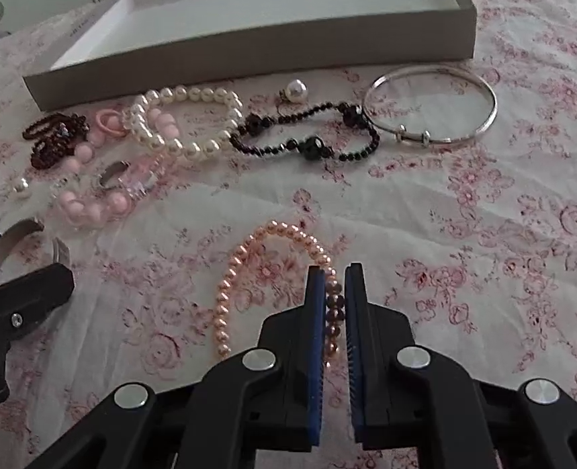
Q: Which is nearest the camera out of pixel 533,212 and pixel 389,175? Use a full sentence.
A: In the depth comparison of pixel 533,212 and pixel 389,175, the closer one is pixel 533,212.
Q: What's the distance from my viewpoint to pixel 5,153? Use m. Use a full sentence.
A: The camera depth at pixel 5,153 is 0.258m.
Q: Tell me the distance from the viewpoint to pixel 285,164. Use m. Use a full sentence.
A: Looking through the camera, pixel 285,164 is about 0.189m away.
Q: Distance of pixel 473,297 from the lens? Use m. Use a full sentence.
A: The z-distance from the camera to pixel 473,297 is 0.130m.
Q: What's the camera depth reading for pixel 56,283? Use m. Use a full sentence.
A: In this image, the depth of pixel 56,283 is roughly 0.152m.
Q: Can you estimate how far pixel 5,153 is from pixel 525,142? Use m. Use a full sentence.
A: The vector from pixel 525,142 to pixel 5,153 has a length of 0.340m.
